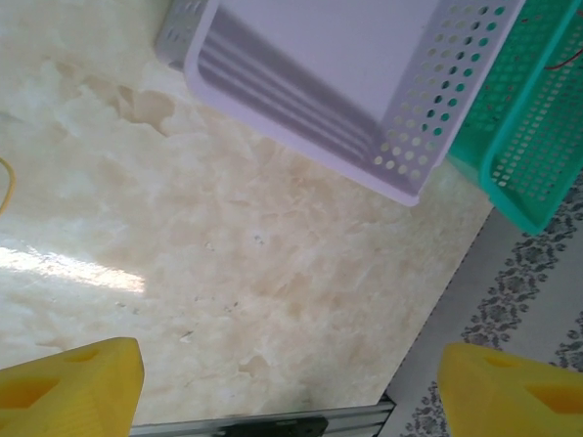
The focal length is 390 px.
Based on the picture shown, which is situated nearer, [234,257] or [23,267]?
[23,267]

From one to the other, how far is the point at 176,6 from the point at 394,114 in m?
0.24

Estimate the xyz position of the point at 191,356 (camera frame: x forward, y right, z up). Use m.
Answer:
(0.377, -0.099, -0.136)

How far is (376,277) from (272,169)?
252 mm

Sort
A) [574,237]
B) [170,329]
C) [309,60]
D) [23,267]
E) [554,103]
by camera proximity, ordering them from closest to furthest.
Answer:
[23,267] → [309,60] → [170,329] → [554,103] → [574,237]

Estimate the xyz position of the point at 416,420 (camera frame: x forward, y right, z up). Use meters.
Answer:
(0.711, 0.232, -0.377)

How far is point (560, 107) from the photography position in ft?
1.79

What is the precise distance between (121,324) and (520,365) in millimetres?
309

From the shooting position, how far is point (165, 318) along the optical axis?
0.34m

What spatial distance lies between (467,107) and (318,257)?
21.2 cm

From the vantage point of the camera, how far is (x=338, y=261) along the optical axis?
0.46m

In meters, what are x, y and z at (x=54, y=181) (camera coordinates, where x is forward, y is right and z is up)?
(0.246, -0.154, 0.024)

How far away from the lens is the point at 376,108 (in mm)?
391

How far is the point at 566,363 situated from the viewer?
596 mm

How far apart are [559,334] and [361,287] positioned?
1.194 ft

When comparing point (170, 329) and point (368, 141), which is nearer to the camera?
point (170, 329)

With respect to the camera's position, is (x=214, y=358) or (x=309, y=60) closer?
(x=309, y=60)

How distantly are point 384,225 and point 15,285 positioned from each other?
1.262ft

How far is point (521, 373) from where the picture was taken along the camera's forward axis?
2.92 inches

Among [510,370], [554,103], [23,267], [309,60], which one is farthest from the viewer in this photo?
[554,103]

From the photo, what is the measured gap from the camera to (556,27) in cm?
34.4

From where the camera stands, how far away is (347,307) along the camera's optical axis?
50.9 centimetres

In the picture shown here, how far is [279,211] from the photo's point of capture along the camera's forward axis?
372 mm
